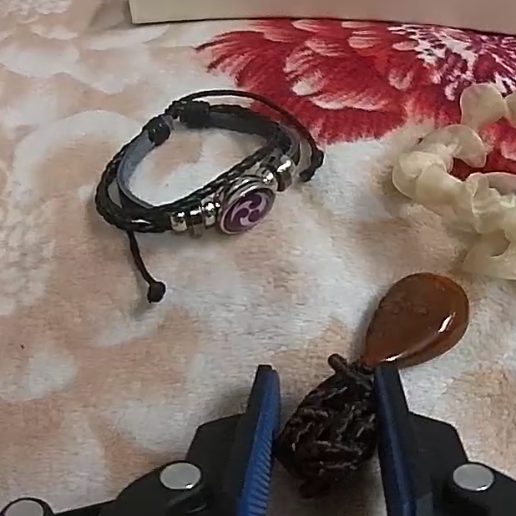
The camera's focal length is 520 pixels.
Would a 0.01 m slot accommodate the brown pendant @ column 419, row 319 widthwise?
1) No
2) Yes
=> 1) No
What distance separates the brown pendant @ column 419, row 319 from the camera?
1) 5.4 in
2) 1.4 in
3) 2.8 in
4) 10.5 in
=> 1) 5.4 in
